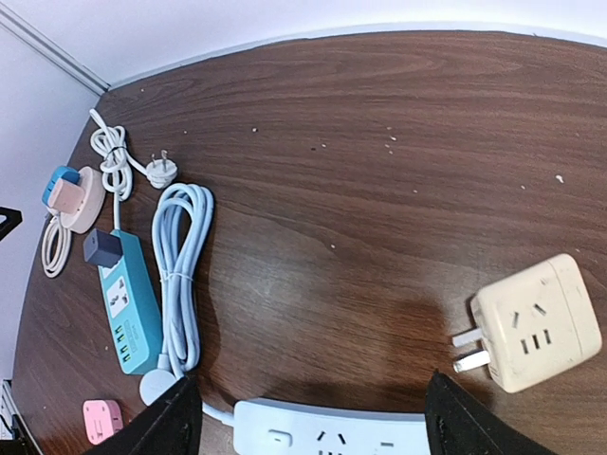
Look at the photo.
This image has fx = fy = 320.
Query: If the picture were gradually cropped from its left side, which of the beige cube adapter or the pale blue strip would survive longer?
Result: the beige cube adapter
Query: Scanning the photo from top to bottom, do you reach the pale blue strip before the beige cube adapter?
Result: no
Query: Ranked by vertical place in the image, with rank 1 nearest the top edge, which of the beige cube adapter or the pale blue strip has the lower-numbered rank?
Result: the beige cube adapter
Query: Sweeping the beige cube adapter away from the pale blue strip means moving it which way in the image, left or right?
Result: right
